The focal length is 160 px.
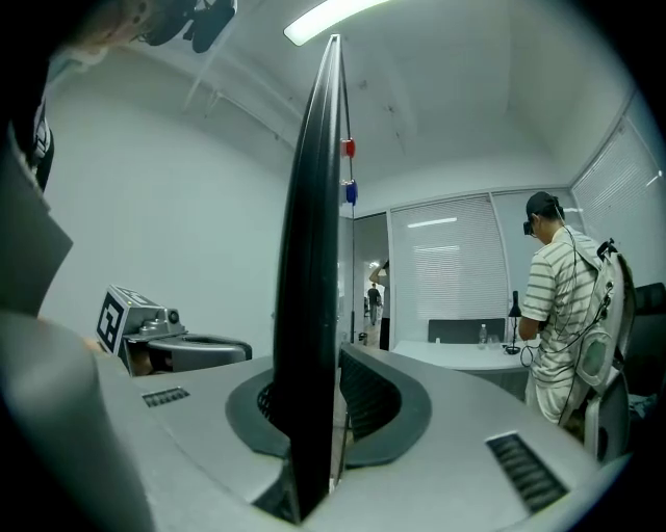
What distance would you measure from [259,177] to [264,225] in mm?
624

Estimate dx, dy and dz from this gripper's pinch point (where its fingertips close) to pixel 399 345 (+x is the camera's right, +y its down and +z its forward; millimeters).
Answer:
(681, 767, 1351)

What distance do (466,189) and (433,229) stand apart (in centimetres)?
66.6

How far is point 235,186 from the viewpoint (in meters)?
1.409

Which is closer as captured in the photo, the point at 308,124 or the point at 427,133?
the point at 308,124

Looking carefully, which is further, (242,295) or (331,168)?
(242,295)

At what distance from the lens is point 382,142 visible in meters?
2.018

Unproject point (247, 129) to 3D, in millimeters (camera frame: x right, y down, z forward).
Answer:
(-1098, -1743, 1474)

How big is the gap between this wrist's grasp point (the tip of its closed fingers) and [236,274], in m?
1.576

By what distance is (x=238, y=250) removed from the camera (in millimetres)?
1418

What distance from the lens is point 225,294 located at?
50.19 inches

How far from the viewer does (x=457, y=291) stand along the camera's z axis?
1.386m

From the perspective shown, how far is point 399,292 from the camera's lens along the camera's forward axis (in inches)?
67.62

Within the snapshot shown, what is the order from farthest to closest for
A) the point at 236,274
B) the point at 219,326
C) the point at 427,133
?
the point at 427,133, the point at 236,274, the point at 219,326

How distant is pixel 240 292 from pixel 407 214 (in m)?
2.045

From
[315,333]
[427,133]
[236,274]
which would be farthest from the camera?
[427,133]

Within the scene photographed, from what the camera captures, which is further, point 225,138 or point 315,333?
point 225,138

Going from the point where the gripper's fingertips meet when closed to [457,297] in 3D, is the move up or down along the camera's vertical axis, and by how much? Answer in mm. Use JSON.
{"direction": "down", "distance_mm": 275}

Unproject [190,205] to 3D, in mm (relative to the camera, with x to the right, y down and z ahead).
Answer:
(-1259, -540, 1057)

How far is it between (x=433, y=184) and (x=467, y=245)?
34.01 inches

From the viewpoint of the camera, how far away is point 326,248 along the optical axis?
66 mm

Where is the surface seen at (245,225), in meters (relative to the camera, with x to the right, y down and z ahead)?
(-0.920, -0.419, 1.486)

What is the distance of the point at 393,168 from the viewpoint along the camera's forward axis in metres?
1.937

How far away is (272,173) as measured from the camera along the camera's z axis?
5.844 feet

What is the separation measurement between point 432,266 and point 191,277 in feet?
7.616

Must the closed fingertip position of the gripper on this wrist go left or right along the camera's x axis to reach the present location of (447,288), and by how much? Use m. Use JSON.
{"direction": "right", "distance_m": 1.212}

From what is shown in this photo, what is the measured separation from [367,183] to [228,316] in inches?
94.38
